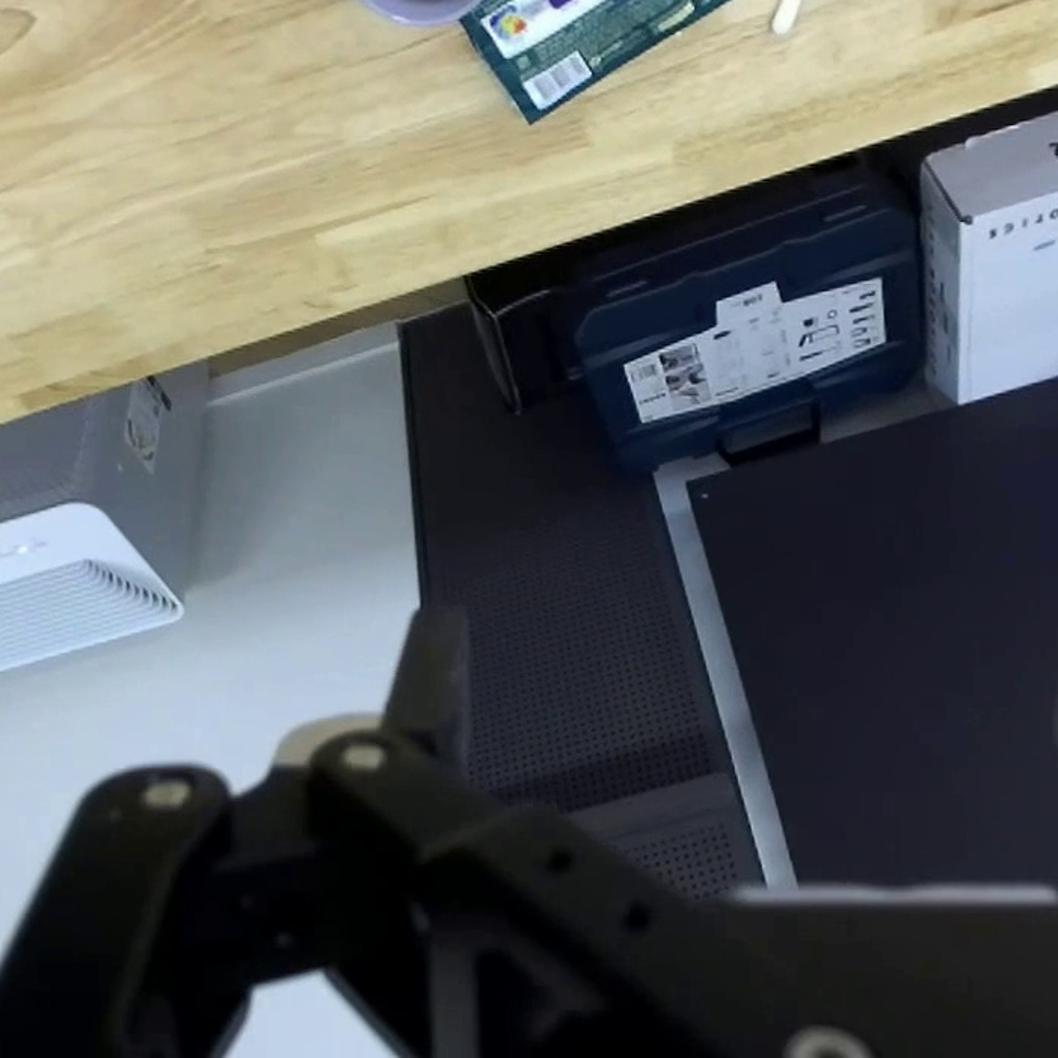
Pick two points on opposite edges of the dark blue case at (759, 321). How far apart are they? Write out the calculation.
Real size ≈ 37.6 cm
Opposite edges: (592, 393), (916, 254)
Apparent size = √((916 − 592)² + (393 − 254)²) = 353 px
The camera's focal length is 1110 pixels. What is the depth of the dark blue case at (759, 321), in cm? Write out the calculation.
Depth = focal length × real size ÷ apparent size = 1110 × 37.6 ÷ 353 = 118.2 cm
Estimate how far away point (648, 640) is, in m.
1.244
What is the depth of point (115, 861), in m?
0.098
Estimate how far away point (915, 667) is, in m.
1.091
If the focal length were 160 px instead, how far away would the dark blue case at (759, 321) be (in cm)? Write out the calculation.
Depth = focal length × real size ÷ apparent size = 160 × 37.6 ÷ 353 = 17.0 cm
